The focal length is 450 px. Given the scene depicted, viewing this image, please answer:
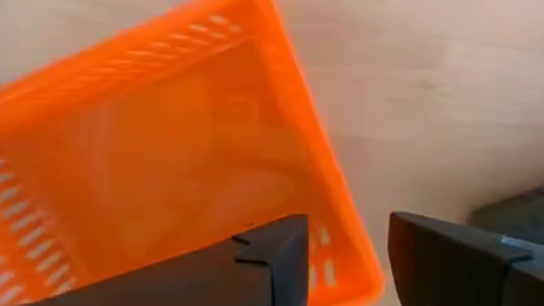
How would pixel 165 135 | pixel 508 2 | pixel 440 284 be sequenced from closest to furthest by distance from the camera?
pixel 440 284 < pixel 508 2 < pixel 165 135

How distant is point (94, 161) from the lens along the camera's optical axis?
0.212 metres

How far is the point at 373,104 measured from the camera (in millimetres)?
192

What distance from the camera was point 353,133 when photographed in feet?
0.649

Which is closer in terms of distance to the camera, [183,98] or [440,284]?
[440,284]

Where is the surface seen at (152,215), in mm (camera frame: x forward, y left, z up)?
(218, 57, -30)

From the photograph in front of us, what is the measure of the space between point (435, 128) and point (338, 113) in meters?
0.044

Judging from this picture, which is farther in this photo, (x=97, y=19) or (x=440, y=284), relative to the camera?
(x=97, y=19)

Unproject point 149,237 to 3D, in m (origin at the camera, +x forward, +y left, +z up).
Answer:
(0.222, 0.060, -0.042)

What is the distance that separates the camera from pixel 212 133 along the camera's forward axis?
20.1 cm

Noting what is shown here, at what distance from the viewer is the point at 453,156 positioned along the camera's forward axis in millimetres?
196

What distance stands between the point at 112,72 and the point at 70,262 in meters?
0.110

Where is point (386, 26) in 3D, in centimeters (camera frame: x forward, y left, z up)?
(17.9, -4.7, 5.1)

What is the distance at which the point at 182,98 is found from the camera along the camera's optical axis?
0.647ft

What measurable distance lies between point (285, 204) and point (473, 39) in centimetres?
10.8

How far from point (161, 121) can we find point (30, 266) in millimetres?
89

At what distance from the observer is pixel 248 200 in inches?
8.30

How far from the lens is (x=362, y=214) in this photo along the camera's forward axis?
21.3 centimetres

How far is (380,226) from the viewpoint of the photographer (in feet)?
0.703

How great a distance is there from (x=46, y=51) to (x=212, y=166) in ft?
0.285

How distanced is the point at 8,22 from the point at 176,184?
0.322 ft

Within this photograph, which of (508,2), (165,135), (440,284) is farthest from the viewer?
(165,135)
